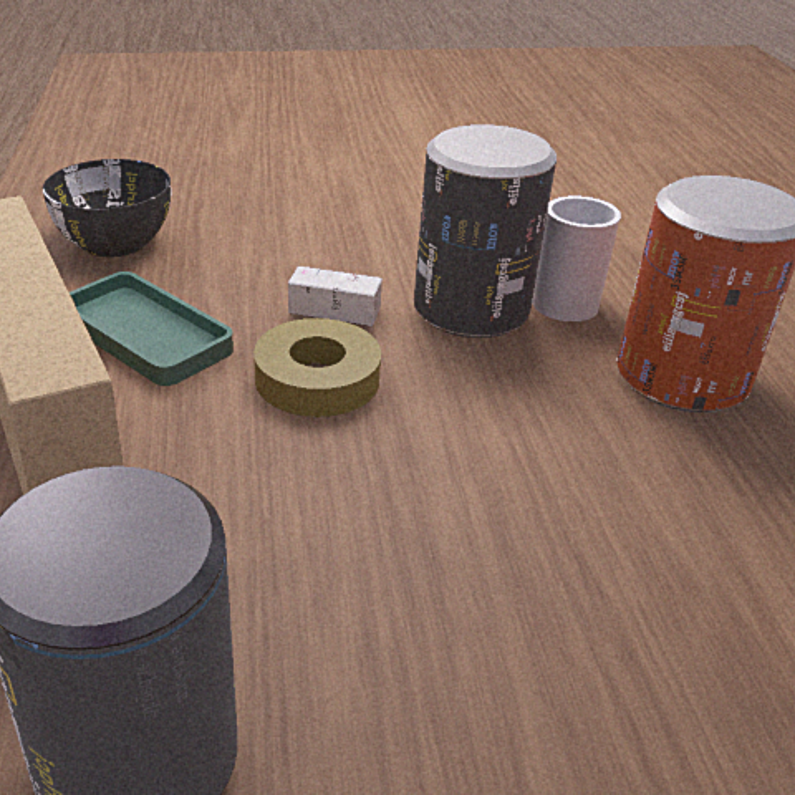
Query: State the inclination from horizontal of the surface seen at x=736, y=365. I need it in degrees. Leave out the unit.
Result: 90
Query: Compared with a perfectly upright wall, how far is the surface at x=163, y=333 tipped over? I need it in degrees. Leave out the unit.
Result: 90
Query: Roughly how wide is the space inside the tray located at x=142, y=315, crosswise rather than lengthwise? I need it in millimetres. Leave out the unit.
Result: 51
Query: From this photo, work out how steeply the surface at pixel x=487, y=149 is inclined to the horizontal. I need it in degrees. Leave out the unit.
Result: 0
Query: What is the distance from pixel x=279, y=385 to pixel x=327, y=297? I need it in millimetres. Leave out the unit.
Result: 98
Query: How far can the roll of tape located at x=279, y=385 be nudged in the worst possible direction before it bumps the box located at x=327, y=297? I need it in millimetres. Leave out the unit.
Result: 29
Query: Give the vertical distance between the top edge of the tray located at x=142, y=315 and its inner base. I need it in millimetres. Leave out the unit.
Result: 10
